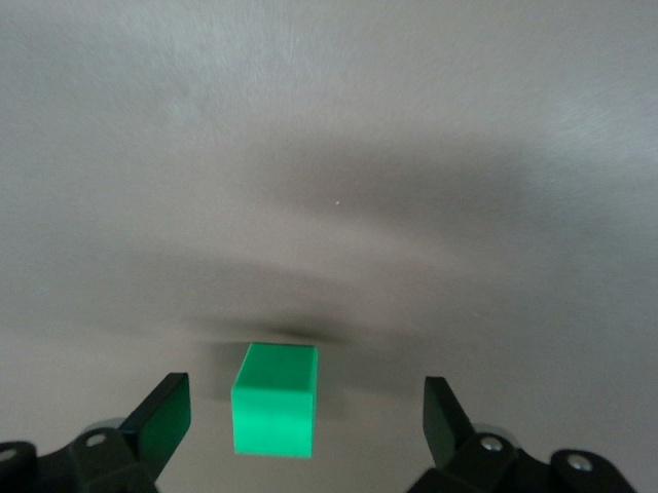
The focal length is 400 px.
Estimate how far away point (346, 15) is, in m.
0.151
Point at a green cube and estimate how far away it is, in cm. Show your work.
Position in the image: (273, 413)
Endpoints: (270, 455), (276, 344)
Span in pixels = √((276 − 270)² + (455 − 344)²) = 111 px
Physical span ≈ 4.9 cm
Distance from the camera = focal length × physical span ÷ span in pixels = 400 × 4.9 ÷ 111 = 17.7 cm
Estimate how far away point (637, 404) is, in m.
0.201
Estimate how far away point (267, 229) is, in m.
0.180
